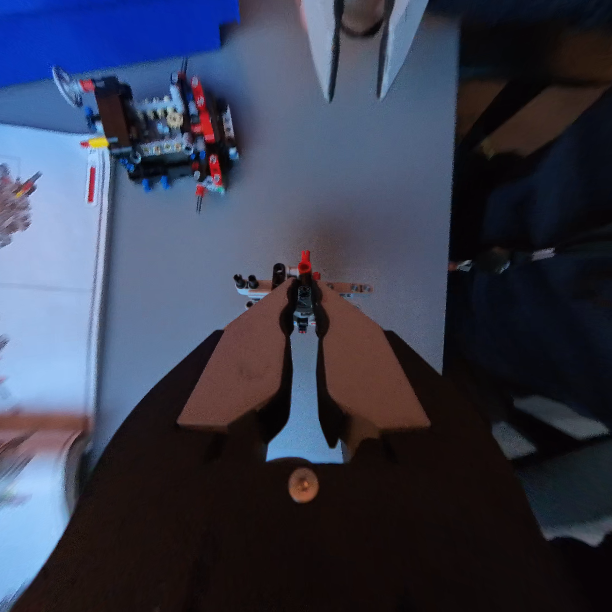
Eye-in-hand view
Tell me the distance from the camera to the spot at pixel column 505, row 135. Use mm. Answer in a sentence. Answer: The estimated depth of the spot at pixel column 505, row 135 from the camera is 1077 millimetres.
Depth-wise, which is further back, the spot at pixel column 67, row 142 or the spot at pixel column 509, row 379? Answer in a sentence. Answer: Between the spot at pixel column 67, row 142 and the spot at pixel column 509, row 379, the more distant from the lens is the spot at pixel column 509, row 379.
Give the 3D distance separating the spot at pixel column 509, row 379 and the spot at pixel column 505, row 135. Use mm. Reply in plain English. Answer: Straight-line distance, the spot at pixel column 509, row 379 to the spot at pixel column 505, row 135: 1227 millimetres.
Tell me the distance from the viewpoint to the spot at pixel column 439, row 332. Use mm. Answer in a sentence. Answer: The spot at pixel column 439, row 332 lies at roughly 272 millimetres from the camera.
